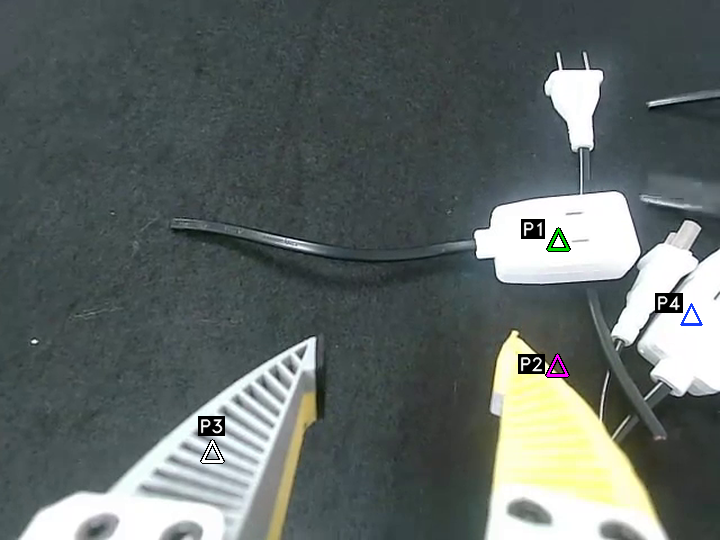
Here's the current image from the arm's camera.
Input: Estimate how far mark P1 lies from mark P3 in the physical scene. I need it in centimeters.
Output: 14.9 cm.
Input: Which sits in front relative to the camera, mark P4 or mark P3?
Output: Mark P3.
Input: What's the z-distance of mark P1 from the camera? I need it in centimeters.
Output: 19.2 cm.
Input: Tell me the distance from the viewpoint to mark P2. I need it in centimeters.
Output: 19.4 cm.
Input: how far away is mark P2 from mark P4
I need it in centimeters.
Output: 4.9 cm.
